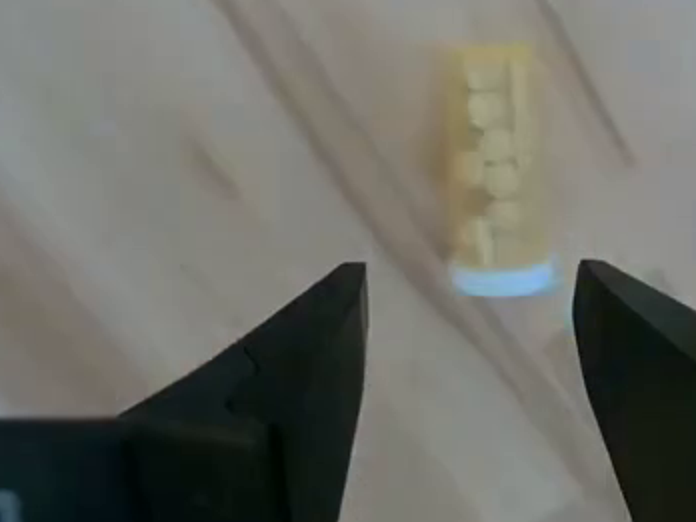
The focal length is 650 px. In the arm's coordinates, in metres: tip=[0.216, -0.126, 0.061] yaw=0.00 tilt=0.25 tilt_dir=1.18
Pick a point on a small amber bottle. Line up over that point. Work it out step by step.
Small amber bottle: at (495, 177)
Where the gripper would land: (427, 213)
Gap right in the picture ~ 0.019 m
Gap up in the picture ~ 0.010 m
Picture right, in the arm's axes = (cos(yaw), sin(yaw)) = (cos(0.00), sin(0.00)) = (1.000, 0.000)
Picture up, in the arm's axes = (-sin(yaw), cos(yaw)) = (0.000, 1.000)
Move = gap right * picture right + gap up * picture up = 0.019 * (1.000, 0.000) + 0.010 * (0.000, 1.000) = (0.019, 0.010) m
Goal = tip + move = (0.216, -0.126) + (0.019, 0.010) = (0.235, -0.116) m
Distance to move = sqrt(0.019**2 + 0.010**2) = 0.021 m
Lined up already (within 0.02 m)? 0.021 >= 0.02, so no
